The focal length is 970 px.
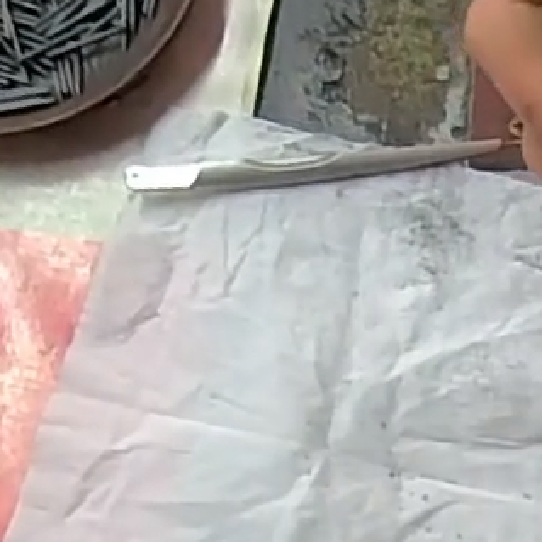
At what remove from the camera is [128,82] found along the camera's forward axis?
10.99 inches

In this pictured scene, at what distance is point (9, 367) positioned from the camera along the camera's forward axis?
0.27 meters

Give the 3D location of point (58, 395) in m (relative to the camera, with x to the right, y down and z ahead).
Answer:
(-0.056, 0.033, 0.263)

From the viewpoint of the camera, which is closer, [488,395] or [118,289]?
[488,395]

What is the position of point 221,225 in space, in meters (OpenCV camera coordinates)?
(-0.013, -0.012, 0.272)

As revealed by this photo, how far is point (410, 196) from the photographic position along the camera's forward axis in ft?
0.88

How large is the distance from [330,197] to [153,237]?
0.05 meters

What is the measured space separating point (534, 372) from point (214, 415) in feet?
0.27

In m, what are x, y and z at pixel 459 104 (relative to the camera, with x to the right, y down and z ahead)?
(0.056, -0.049, 0.287)

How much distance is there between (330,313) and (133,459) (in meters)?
0.06

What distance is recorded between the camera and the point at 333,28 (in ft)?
0.99

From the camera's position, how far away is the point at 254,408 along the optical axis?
0.815 ft

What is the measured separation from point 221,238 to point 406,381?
0.214ft

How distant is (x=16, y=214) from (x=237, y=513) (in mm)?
109

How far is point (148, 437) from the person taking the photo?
0.25 meters

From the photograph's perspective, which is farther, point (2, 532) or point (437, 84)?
point (437, 84)

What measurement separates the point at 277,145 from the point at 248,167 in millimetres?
12

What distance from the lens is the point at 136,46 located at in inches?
11.30

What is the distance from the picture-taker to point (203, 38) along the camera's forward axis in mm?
297

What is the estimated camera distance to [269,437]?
9.61 inches
